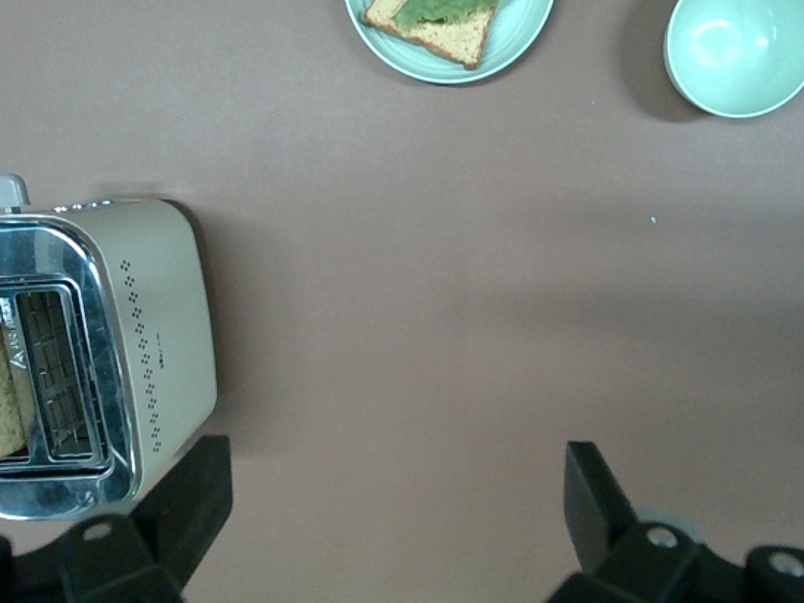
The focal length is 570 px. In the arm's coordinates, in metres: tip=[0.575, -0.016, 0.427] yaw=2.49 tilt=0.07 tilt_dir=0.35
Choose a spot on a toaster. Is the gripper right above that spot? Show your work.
Toaster: pixel (93, 286)
Spot straight below the gripper: (439, 257)
Error right in the image ≈ -0.255 m
Error up in the image ≈ 0.007 m, after correcting for the viewing angle (in raw pixels, the point is below the landing spot)
Image right, in the arm's axes = (cos(yaw), sin(yaw)) = (cos(2.49), sin(2.49)) = (-0.795, 0.606)
Image up, in the arm's axes = (-sin(yaw), cos(yaw)) = (-0.606, -0.795)
Move = error right * image right + error up * image up = -0.255 * (-0.795, 0.606) + 0.007 * (-0.606, -0.795) = (0.198, -0.160) m
Goal = tip + move = (0.575, -0.016) + (0.198, -0.160) = (0.773, -0.176) m
Length of the move = sqrt(0.198^2 + (-0.160)^2) = 0.255 m
Lined up (within 0.02 m)? 0.255 >= 0.02, so no
